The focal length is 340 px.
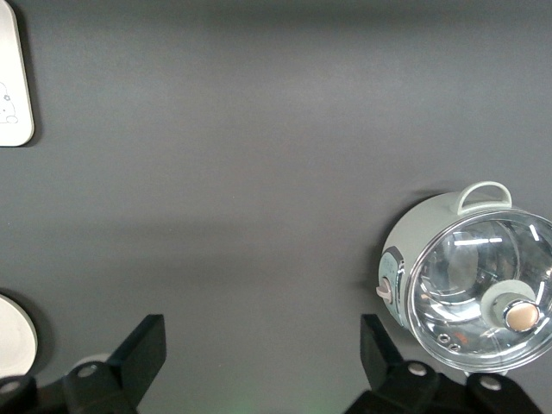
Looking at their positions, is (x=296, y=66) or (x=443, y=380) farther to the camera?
(x=296, y=66)

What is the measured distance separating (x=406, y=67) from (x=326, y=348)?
1.665 feet

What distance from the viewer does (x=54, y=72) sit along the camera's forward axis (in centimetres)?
51.6

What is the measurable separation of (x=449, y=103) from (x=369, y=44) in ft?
0.517

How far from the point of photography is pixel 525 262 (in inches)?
20.27

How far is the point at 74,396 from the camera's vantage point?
0.096m

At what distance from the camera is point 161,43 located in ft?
1.661

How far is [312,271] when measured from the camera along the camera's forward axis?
1.944 feet

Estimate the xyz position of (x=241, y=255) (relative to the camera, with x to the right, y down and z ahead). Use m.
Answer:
(-0.064, 0.083, 0.586)

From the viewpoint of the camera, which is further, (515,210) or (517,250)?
(517,250)

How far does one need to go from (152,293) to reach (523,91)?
70.7cm

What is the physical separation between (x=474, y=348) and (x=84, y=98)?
711mm

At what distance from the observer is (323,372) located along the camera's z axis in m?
0.642

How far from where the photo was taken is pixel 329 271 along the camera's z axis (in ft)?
1.943

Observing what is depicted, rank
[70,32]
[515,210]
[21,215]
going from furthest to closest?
[21,215] > [70,32] > [515,210]

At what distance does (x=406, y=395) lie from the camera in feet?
0.305

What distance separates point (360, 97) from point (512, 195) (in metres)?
0.309

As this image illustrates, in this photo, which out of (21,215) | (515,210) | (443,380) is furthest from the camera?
(21,215)

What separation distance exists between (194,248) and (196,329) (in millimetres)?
161

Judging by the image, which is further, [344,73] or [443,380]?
[344,73]

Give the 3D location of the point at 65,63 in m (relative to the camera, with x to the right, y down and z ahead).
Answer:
(-0.329, -0.225, 0.513)

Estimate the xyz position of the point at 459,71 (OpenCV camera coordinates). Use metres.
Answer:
(0.281, -0.213, 0.514)

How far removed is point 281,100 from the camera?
0.525 metres
